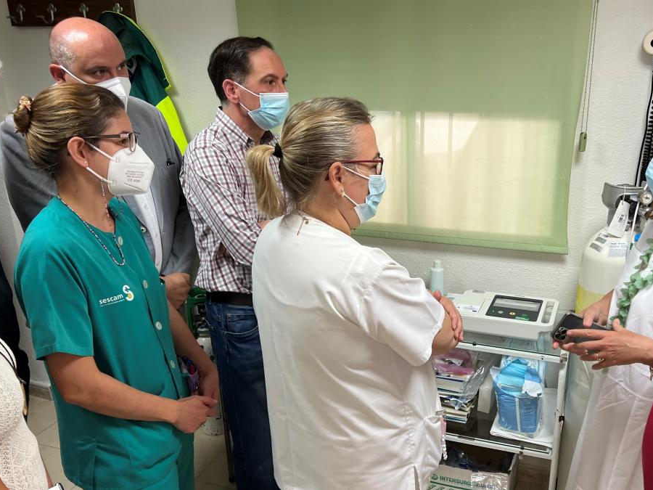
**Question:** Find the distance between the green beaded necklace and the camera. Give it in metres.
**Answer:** Approximately 1.09 metres.

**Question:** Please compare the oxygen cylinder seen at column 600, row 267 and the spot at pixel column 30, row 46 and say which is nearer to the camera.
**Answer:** The oxygen cylinder seen at column 600, row 267.

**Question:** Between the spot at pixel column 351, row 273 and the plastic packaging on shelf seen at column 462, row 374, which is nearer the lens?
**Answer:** The spot at pixel column 351, row 273.

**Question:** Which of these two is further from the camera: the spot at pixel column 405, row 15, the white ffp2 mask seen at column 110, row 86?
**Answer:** The spot at pixel column 405, row 15.

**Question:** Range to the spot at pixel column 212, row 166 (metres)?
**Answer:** Approximately 1.27 metres.

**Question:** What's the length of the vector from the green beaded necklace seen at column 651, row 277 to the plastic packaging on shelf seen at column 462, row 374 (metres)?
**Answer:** Approximately 0.53 metres.

